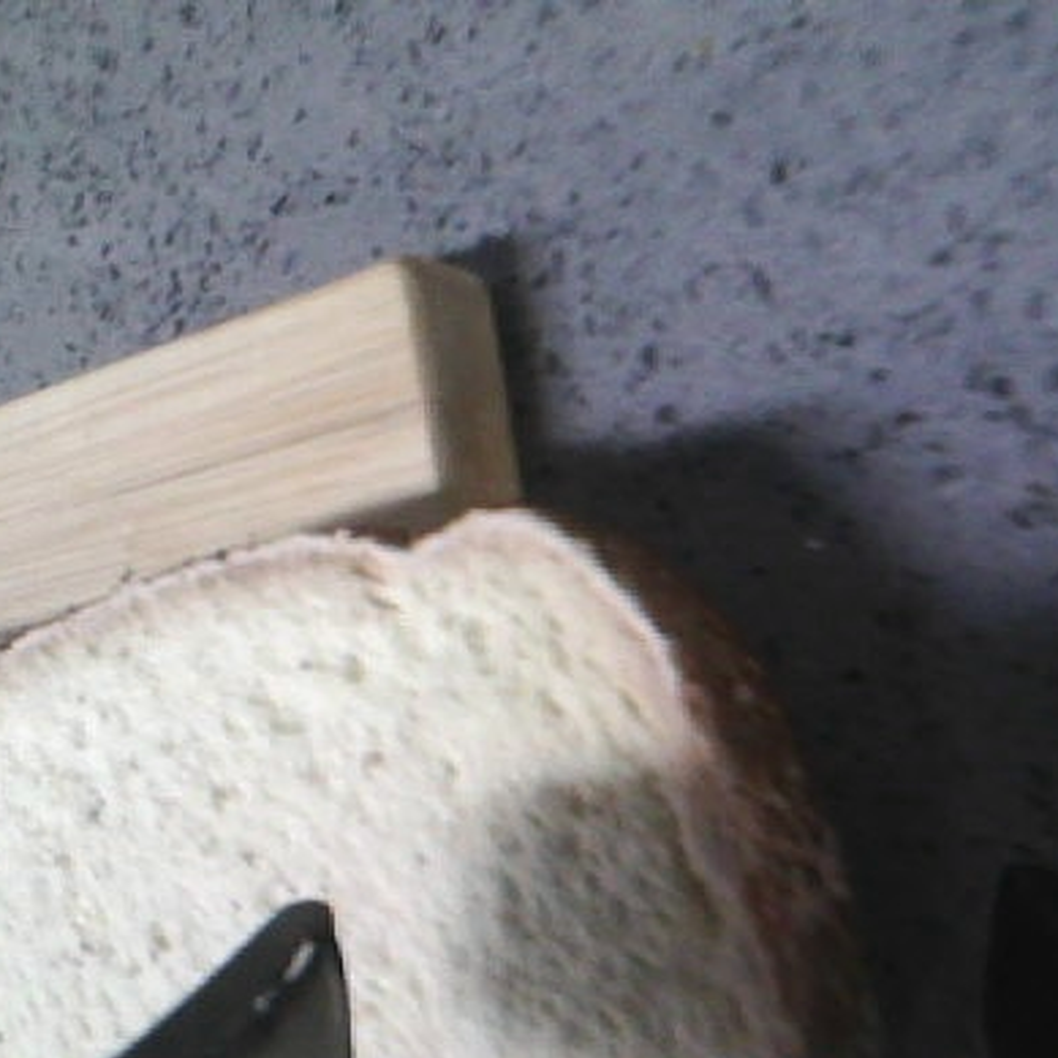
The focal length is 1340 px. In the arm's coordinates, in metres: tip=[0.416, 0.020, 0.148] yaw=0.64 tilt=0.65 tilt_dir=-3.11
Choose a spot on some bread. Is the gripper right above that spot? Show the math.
Bread: pixel (447, 735)
Going straight down, the gripper lands at: (749, 959)
Offset right in the image ≈ -0.034 m
Offset up in the image ≈ 0.021 m
Image right, in the arm's axes = (cos(yaw), sin(yaw)) = (cos(0.64), sin(0.64)) = (0.802, 0.597)
Image up, in the arm's axes = (-sin(yaw), cos(yaw)) = (-0.597, 0.802)
Move = offset right · image right + offset up · image up = -0.034 · (0.802, 0.597) + 0.021 · (-0.597, 0.802) = (-0.040, -0.003) m
Target = tip + move = (0.416, 0.020) + (-0.040, -0.003) = (0.376, 0.017) m
Distance to move = √((-0.040)² + (-0.003)²) = 0.040 m
Lined up (within 0.02 m)? 0.040 ≥ 0.02, so no
